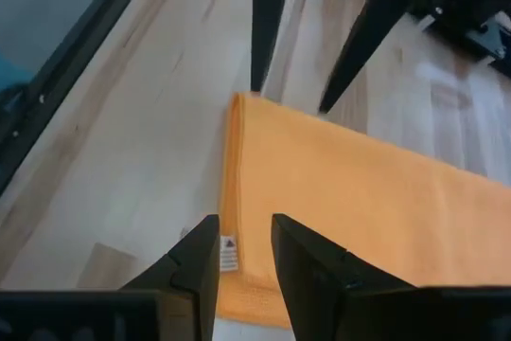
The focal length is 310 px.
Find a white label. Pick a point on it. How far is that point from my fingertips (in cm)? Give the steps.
Where the fingertips would meet: at (246, 224), depth: about 10.9 cm
White label: at (227, 251), depth: about 19.3 cm
Ahead = object depth - fingertip depth = 19.3 - 10.9 = 8.4 cm
Right of the fingertips: about -0.3 cm
Down from the fingertips: about 3.1 cm
Distance = sqrt(ahead^2 + right^2 + down^2) = sqrt(8.4^2 + (-0.3)^2 + 3.1^2) = 9.0 cm
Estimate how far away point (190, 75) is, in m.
0.23
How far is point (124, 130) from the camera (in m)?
0.20
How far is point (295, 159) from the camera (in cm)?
23.6
